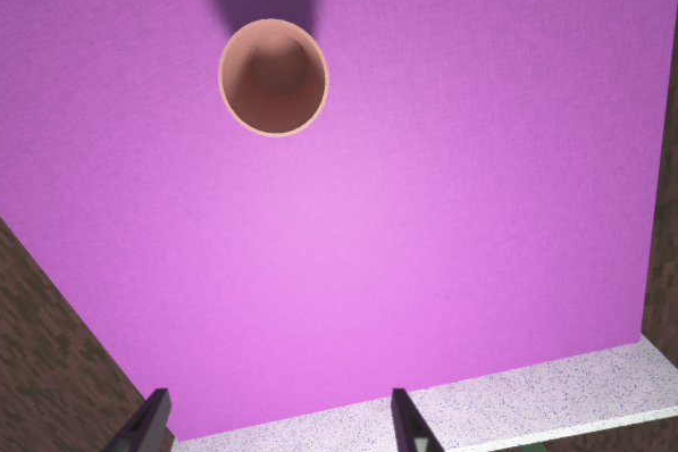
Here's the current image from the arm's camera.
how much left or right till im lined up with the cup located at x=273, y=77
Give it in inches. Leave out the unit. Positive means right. -1.3
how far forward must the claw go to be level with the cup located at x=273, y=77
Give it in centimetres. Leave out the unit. 36.7
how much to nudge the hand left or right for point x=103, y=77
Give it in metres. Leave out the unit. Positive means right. -0.205
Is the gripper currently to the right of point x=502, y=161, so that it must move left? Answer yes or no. no
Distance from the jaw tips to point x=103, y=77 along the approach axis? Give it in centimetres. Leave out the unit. 36.9
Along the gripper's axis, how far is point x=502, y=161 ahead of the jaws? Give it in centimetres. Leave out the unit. 37.5
